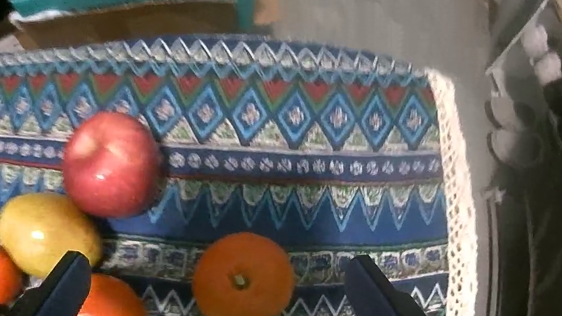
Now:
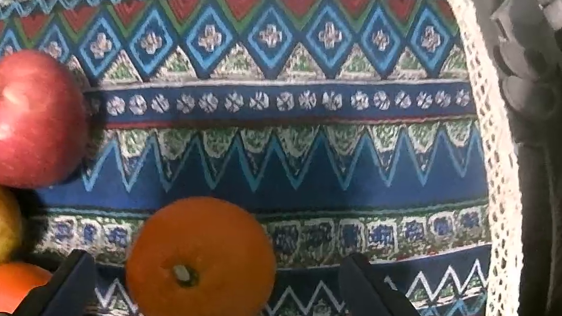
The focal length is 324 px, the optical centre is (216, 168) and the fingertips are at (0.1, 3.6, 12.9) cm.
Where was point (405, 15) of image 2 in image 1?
[396, 101]
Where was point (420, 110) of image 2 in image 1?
[400, 175]
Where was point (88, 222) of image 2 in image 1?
[151, 246]
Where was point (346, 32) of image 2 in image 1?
[351, 115]
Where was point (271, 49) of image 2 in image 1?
[294, 126]
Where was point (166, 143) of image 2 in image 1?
[215, 191]
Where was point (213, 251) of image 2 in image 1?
[258, 267]
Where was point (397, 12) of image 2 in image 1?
[390, 99]
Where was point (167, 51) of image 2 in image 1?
[217, 121]
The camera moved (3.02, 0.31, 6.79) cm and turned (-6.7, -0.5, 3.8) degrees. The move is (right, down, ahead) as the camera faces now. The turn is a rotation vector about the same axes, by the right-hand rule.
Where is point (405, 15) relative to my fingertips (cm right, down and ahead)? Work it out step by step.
Same point in image 1: (396, 101)
Lens distortion: too large to triangulate
Depth ≈ 16.6 cm
Right of the camera ≈ 12.3 cm
Down from the camera ≈ -9.9 cm
From the fingertips = (right, down, depth) − fingertips = (12.3, -9.9, 16.6) − (0.1, 3.6, 12.9) = (12.2, -13.5, 3.7) cm
Would closing now pinch that exact spot? no
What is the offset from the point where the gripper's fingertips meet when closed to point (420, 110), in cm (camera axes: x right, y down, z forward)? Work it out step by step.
Same point in image 1: (400, 175)
Lens distortion: too large to triangulate
Depth ≈ 16.0 cm
Right of the camera ≈ 12.0 cm
Down from the camera ≈ -3.4 cm
From the fingertips = (right, down, depth) − fingertips = (12.0, -3.4, 16.0) − (0.1, 3.6, 12.9) = (11.9, -7.0, 3.1) cm
Would closing now pinch that exact spot? no
